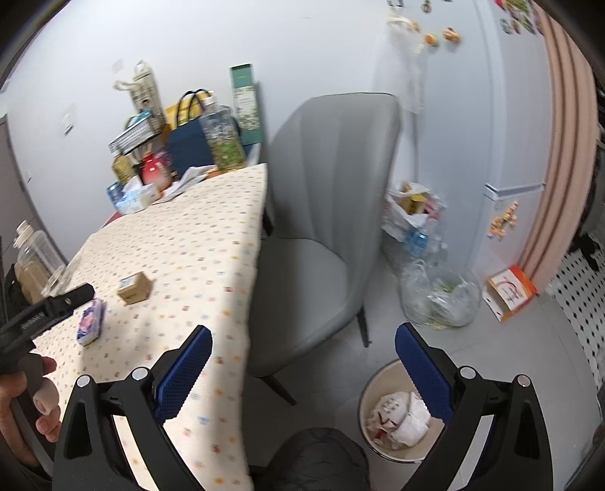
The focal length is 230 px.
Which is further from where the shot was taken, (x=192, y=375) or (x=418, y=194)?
(x=418, y=194)

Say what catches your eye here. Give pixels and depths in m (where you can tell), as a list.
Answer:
- white fridge (472,113): 0.513 m
- grey chair (321,211): 0.699 m
- orange box (510,292)
- round bin (373,393)

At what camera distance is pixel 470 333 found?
2.622 feet

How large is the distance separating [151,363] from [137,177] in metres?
0.61

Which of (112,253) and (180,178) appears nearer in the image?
(112,253)

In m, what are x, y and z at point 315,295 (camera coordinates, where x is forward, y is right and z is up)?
(0.609, 0.034, -0.096)

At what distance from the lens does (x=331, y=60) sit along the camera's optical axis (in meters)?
0.71

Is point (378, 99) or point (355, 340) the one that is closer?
point (378, 99)

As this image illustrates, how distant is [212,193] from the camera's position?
0.49 meters

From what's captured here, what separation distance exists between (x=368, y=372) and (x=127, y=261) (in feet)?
2.90

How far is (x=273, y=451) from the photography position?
64.2cm

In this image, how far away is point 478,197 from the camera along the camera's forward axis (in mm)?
662

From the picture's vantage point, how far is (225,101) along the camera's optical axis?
2.611 ft

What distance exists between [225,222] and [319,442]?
40.7cm

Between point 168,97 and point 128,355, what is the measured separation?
107.5cm

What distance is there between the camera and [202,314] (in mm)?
232

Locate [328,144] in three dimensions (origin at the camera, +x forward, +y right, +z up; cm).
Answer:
(58.4, 7.3, 31.6)

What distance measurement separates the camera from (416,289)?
0.85 meters
